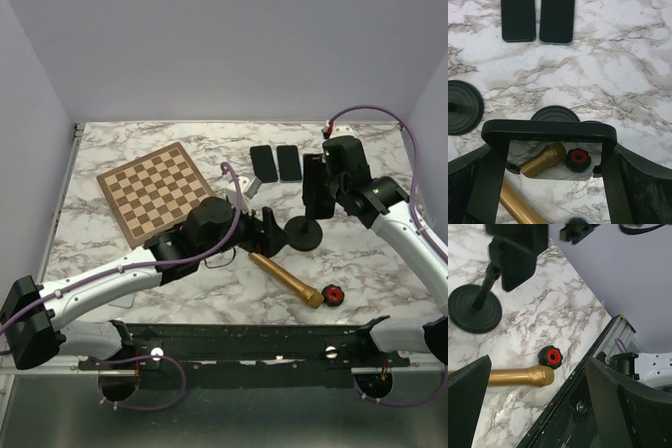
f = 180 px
<question>What's the left-right separation from the fingertips to the stand at (x=474, y=310)?
(A) 5.5in right (B) 5.5in left</question>
<answer>B</answer>
<question>How deep is the stand at (x=474, y=310) relative to the fingertips, in the gripper's pointing direction?
(A) 8.0in (B) 14.7in</question>
<answer>A</answer>
